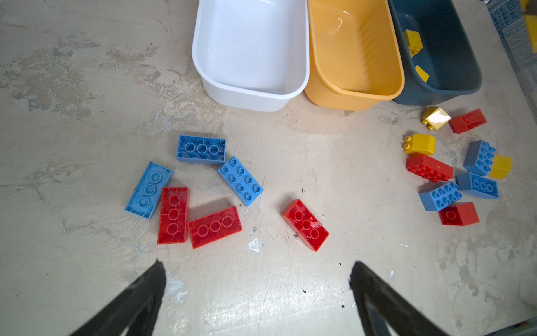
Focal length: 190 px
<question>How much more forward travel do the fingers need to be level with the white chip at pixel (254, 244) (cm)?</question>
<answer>~12.9cm</answer>
